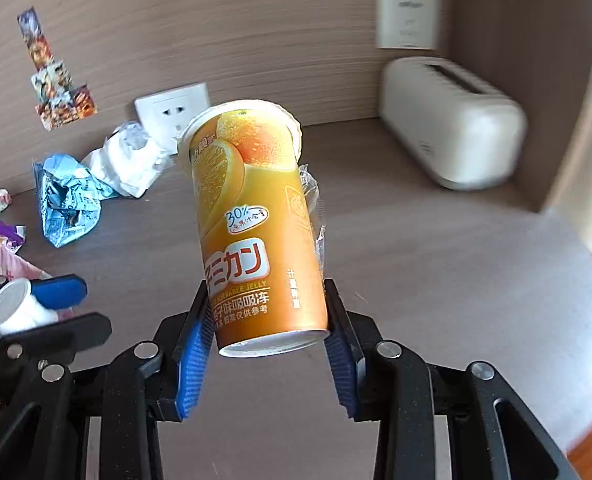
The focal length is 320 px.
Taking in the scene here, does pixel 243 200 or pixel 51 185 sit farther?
pixel 51 185

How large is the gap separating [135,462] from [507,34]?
415mm

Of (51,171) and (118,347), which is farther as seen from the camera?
(51,171)

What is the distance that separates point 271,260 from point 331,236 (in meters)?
0.186

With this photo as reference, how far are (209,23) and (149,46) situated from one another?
0.233 feet

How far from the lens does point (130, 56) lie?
0.912 ft

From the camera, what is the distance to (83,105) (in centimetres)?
30.0

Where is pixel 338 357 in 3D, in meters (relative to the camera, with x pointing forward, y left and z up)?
(0.089, -0.013, -0.034)

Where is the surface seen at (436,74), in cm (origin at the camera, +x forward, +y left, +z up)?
(29.2, -15.9, 17.6)

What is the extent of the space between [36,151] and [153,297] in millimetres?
302

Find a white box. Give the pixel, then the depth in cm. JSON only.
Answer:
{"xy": [450, 121], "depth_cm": 25.7}

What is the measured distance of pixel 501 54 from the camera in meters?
0.259

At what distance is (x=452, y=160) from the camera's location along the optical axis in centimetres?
27.5

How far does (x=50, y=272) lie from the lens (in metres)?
0.255

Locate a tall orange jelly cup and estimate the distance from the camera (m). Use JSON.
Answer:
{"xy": [253, 225], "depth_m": 0.097}

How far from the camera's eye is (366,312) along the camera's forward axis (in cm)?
22.4

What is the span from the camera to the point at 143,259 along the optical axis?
26.5 cm

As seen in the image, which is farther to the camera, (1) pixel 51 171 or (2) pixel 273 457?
(1) pixel 51 171

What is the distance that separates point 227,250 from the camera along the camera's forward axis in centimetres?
9.5
